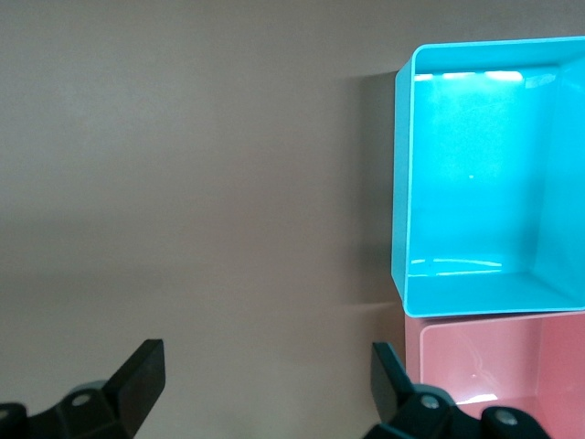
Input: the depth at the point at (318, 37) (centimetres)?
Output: 45.4 centimeters
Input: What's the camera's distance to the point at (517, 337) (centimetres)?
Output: 56.0 centimeters
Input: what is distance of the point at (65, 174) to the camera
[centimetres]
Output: 49.3 centimeters
